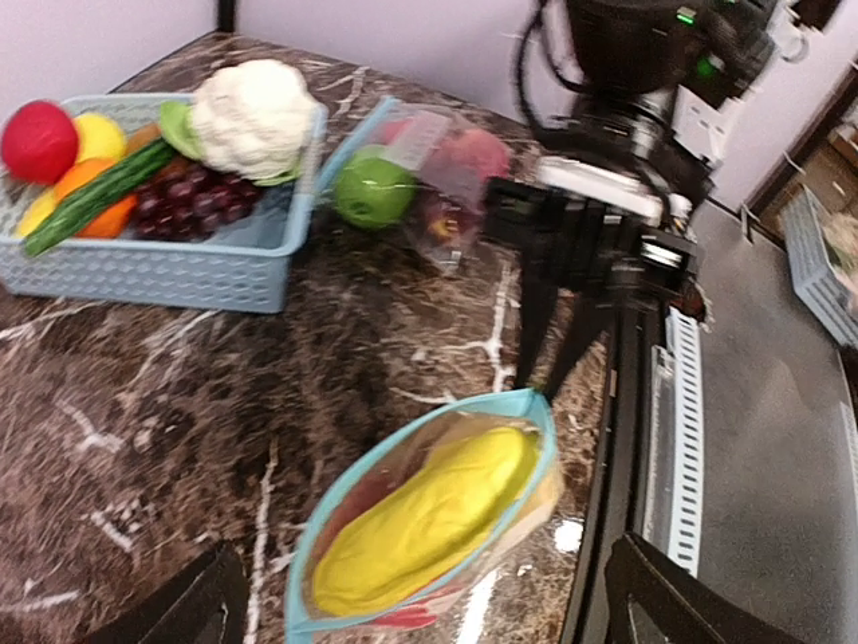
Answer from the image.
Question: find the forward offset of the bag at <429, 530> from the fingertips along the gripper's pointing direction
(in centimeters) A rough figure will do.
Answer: Close to 6 centimeters.

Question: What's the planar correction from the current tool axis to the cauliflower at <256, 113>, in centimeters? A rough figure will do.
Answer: It's 13 centimeters to the left and 11 centimeters up.

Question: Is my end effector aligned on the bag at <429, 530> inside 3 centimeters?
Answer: No

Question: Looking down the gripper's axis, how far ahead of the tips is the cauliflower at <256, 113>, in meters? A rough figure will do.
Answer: Still 0.30 meters.

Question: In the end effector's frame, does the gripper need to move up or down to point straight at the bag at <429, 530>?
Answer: For pointing at the bag at <429, 530>, the required vertical shift in the tool frame is down.

